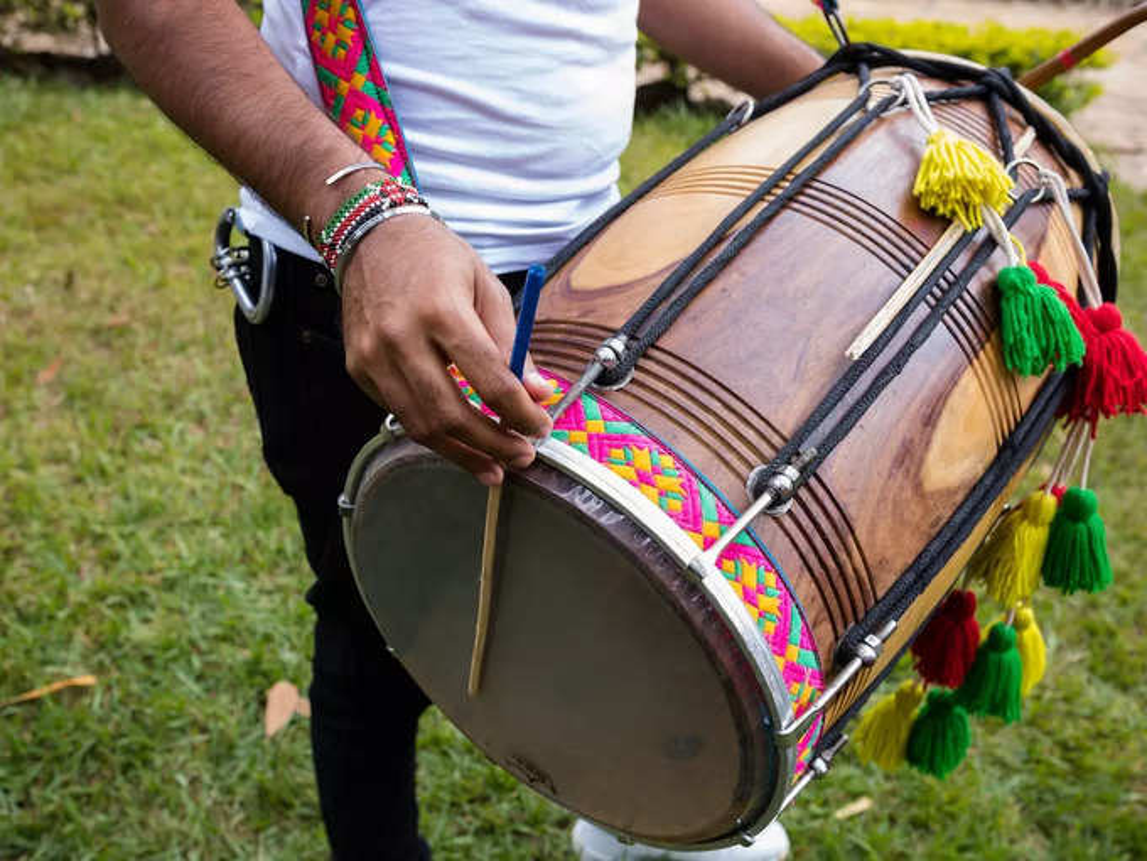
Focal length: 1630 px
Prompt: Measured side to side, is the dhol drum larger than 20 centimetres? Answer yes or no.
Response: Yes

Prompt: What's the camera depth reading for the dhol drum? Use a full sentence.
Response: The dhol drum appears at a camera distance of 100.6 centimetres.

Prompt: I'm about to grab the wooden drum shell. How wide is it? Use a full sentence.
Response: The wooden drum shell has a width of 33.7 centimetres.

